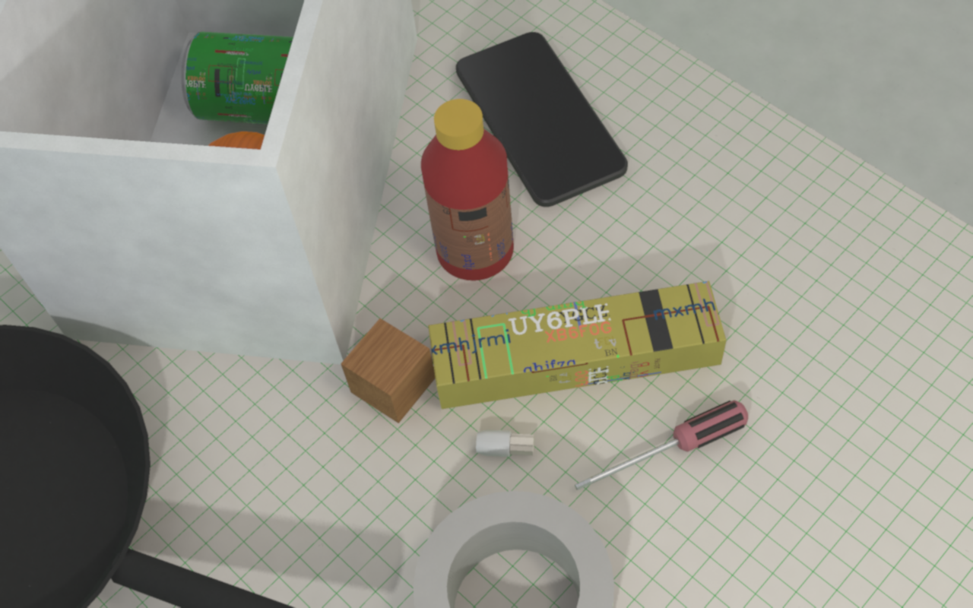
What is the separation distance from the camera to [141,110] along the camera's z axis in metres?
0.911

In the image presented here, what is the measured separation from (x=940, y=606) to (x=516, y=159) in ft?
1.372

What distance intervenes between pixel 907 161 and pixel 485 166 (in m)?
1.272

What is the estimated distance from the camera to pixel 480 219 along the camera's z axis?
78.8cm

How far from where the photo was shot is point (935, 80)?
6.315 feet

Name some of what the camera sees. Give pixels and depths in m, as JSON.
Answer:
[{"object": "cube", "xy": [388, 370], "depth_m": 0.771}, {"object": "screwdriver", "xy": [690, 435], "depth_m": 0.759}]

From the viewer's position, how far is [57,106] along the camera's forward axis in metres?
0.783

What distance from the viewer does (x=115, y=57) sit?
0.861m

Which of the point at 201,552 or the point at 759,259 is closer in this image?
the point at 201,552

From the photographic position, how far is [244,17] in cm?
96.4

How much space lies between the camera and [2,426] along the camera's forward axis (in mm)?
810

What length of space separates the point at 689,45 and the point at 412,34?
113.6cm

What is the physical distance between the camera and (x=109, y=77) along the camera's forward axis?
0.854 meters

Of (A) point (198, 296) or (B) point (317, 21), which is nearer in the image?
(B) point (317, 21)

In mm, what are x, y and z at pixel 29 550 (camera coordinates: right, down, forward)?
(-289, 156, 763)

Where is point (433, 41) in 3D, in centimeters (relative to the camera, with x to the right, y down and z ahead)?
(-4.3, -21.1, 97.1)

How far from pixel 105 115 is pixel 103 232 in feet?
0.554
